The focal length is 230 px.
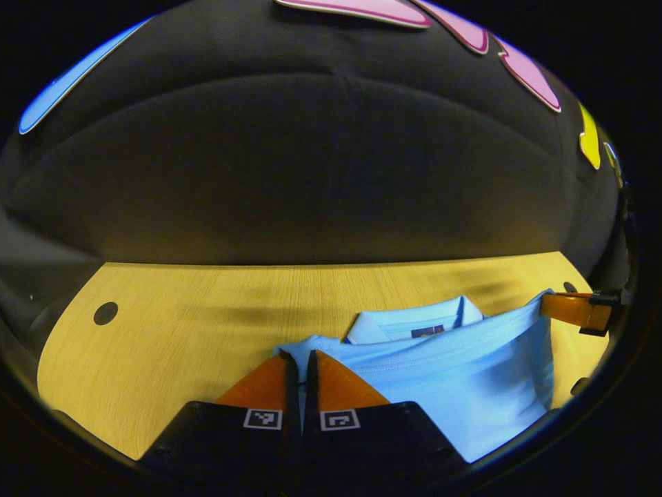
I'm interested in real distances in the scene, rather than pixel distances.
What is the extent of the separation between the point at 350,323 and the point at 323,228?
0.405 feet

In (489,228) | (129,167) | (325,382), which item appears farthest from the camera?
(489,228)

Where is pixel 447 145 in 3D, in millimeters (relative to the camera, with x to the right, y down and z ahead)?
(110, -106, 162)

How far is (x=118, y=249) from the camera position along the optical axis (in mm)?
223

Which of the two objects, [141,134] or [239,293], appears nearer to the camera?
[141,134]

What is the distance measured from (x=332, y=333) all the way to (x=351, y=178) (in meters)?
0.177

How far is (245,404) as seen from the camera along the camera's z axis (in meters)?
0.067

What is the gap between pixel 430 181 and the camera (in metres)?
0.195

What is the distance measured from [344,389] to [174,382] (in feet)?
0.623

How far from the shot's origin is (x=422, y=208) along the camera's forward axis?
22.4 cm

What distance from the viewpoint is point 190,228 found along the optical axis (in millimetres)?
216

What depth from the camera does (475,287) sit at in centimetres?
27.8

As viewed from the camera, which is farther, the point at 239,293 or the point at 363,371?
the point at 239,293

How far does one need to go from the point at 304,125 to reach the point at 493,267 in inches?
14.95

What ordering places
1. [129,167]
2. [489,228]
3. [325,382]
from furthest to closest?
[489,228] → [129,167] → [325,382]

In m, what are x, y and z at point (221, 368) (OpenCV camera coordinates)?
(-0.106, 0.138, 0.169)

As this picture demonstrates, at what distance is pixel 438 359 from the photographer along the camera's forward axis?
175 millimetres

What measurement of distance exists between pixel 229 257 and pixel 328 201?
157mm

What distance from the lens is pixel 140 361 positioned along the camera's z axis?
14.7cm

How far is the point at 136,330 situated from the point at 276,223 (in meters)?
0.242

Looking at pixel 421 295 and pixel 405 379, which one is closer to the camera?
pixel 405 379

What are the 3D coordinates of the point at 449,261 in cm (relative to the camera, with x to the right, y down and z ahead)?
(19.6, 2.2, 32.5)

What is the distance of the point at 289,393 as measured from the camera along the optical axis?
82 millimetres
